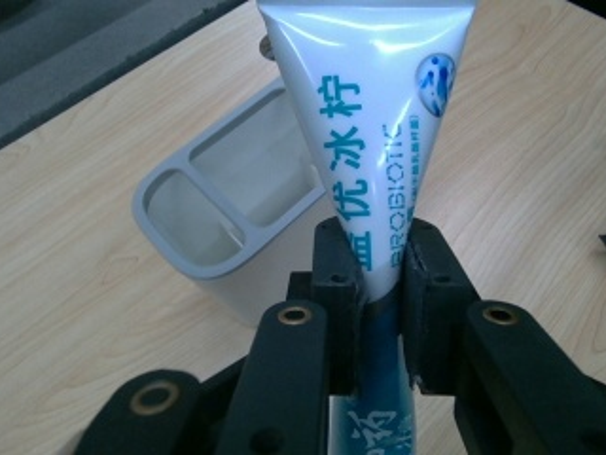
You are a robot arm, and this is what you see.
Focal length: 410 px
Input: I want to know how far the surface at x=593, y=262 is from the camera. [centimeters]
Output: 28.2
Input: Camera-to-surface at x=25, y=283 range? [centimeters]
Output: 33.1
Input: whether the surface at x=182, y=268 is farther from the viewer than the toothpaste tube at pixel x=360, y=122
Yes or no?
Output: Yes
